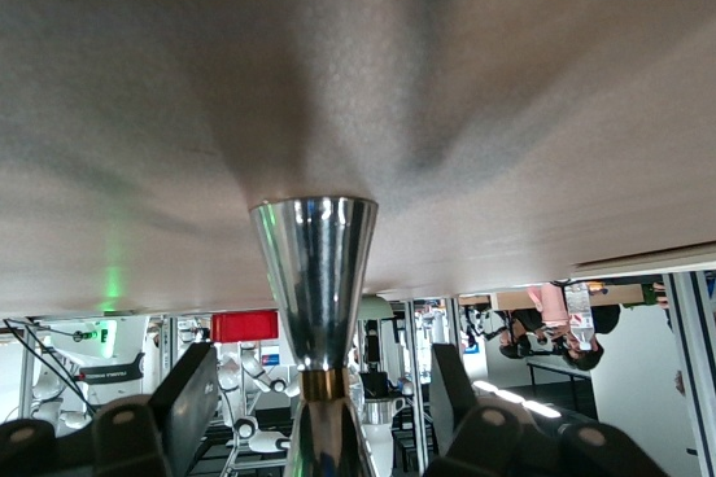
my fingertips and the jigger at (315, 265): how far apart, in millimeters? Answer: 48 millimeters.
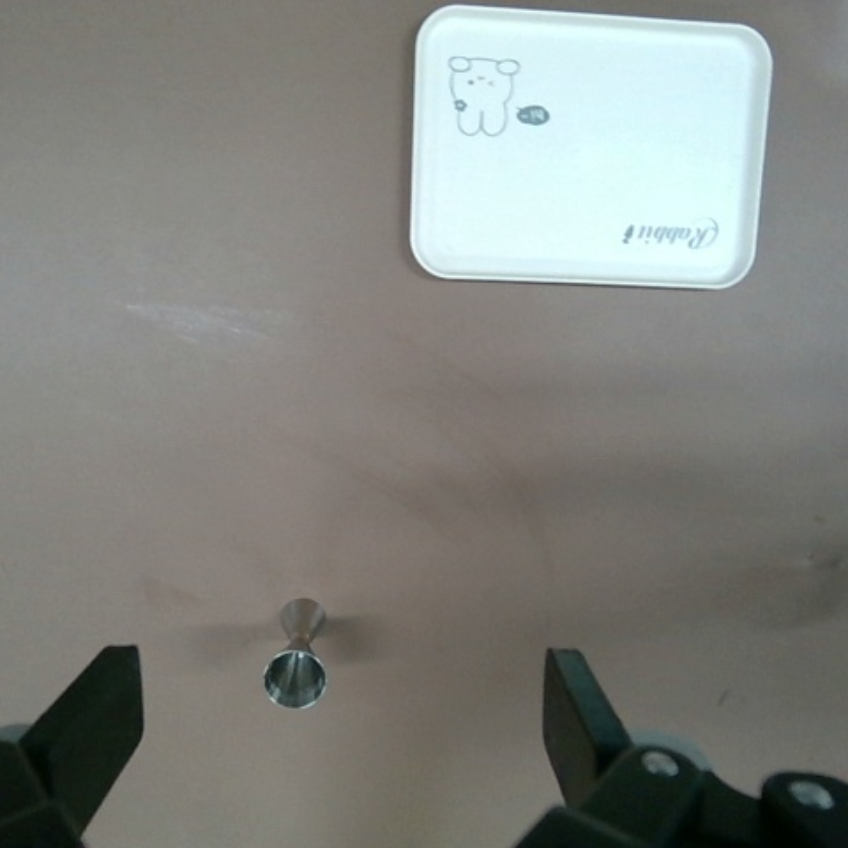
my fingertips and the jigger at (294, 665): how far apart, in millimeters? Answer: 391 millimeters.
